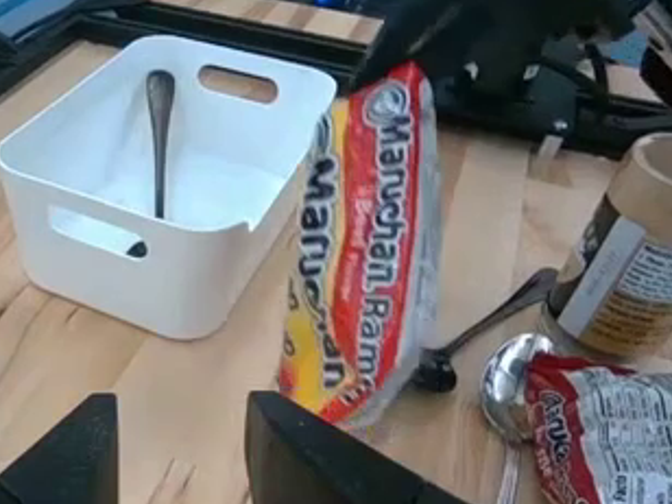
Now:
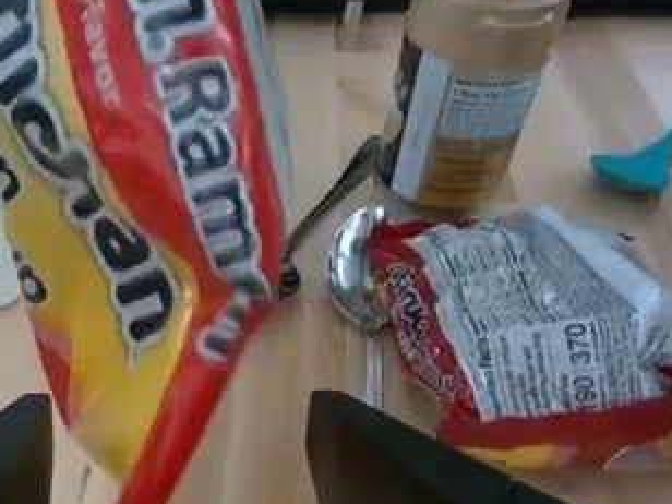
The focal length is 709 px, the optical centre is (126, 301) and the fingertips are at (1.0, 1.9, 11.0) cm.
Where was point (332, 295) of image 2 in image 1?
[483, 403]
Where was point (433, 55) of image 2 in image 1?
[628, 220]
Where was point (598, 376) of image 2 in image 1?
out of view
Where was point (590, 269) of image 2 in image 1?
out of view
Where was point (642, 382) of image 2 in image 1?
out of view
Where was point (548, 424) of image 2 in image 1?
out of view
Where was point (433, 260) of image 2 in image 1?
[585, 396]
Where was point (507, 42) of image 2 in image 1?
out of view
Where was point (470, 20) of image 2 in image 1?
out of view
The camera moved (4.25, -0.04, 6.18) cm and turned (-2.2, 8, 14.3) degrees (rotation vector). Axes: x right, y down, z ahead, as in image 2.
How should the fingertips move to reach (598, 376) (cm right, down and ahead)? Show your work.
Same point in image 1: out of view, so can't triangulate
Depth ≈ 21.2 cm
Right of the camera ≈ 14.3 cm
Down from the camera ≈ 2.3 cm
Offset = (right, down, depth) − fingertips = (14.3, 2.3, 21.2) − (1.0, 1.9, 11.0) = (13.3, 0.4, 10.2) cm
Between the fingers? no
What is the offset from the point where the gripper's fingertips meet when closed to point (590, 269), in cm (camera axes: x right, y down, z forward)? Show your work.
Same point in image 1: out of view, so can't triangulate
Depth ≈ 23.4 cm
Right of the camera ≈ 15.5 cm
Down from the camera ≈ -1.1 cm
Offset = (right, down, depth) − fingertips = (15.5, -1.1, 23.4) − (1.0, 1.9, 11.0) = (14.5, -3.0, 12.4) cm
Between the fingers? no
